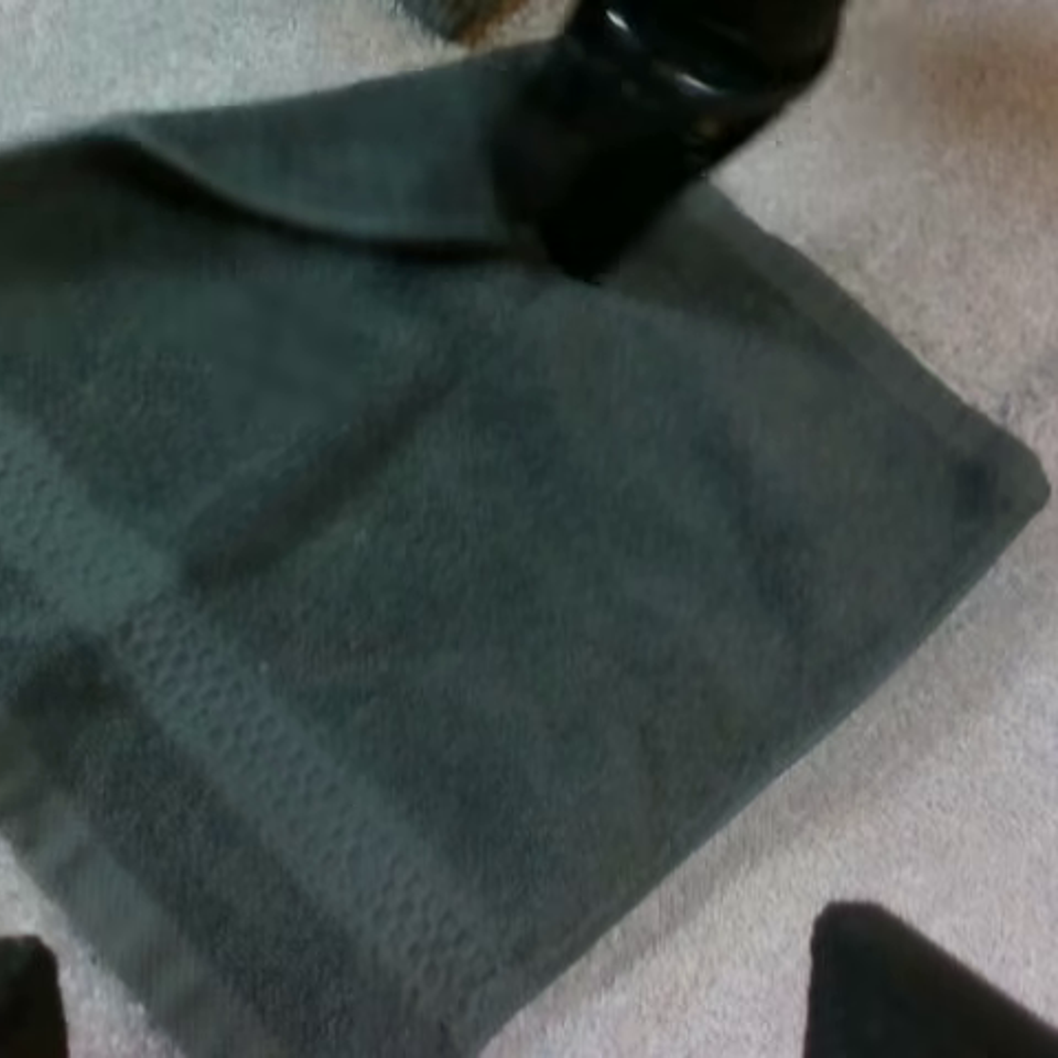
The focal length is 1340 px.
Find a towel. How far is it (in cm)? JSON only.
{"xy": [353, 549], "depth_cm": 36.1}
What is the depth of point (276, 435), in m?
0.38
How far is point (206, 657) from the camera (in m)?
0.34
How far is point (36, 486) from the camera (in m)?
0.36
